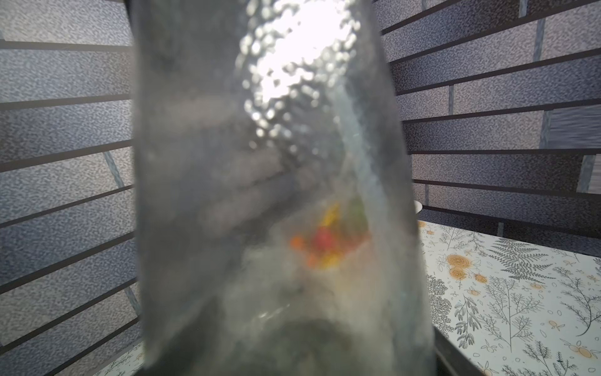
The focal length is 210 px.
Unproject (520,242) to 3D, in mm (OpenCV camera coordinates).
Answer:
(515, 125, 501)

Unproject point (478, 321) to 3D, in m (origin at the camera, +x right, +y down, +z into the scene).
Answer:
(0.297, 0.214, 0.359)

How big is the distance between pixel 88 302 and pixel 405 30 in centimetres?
96.2

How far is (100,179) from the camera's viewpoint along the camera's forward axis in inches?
16.56

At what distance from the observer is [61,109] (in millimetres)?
379

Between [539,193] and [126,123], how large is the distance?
952mm

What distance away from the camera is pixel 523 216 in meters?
0.541

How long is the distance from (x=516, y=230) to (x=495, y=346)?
380 millimetres

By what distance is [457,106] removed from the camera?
1.850 ft

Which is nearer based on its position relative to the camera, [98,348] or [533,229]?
[98,348]

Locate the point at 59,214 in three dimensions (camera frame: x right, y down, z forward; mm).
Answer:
(-450, 47, 387)

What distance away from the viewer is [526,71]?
0.458m

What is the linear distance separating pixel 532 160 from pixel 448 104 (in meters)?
0.225

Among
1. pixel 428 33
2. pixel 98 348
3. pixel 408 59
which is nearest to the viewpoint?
pixel 98 348

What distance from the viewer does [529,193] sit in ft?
1.704

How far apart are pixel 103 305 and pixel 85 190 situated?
227mm

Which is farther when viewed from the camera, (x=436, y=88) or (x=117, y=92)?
(x=436, y=88)

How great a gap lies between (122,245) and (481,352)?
0.681m

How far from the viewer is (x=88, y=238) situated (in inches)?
16.36

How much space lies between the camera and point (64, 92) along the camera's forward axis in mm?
379

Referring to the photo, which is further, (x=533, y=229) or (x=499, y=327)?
(x=533, y=229)

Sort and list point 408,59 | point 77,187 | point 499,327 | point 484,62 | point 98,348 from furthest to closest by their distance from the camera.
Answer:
point 408,59 > point 484,62 > point 98,348 > point 77,187 > point 499,327

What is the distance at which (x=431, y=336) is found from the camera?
0.068 metres
